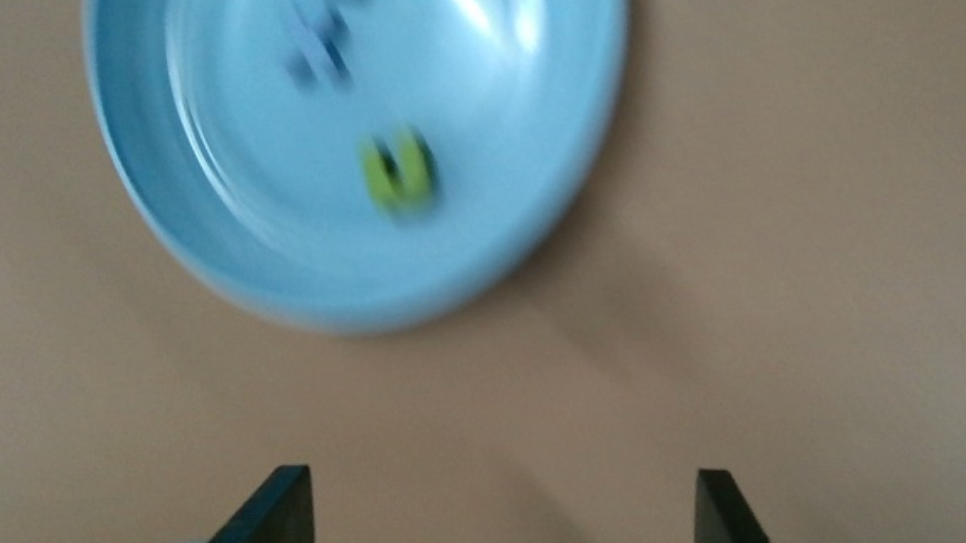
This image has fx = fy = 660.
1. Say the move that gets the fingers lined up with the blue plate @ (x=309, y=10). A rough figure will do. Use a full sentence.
The gripper is lined up with the blue plate once it moves 7 cm to the left and 14 cm up.
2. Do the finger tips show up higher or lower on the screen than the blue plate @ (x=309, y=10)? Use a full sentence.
In the image, the finger tips appear lower than the blue plate @ (x=309, y=10).
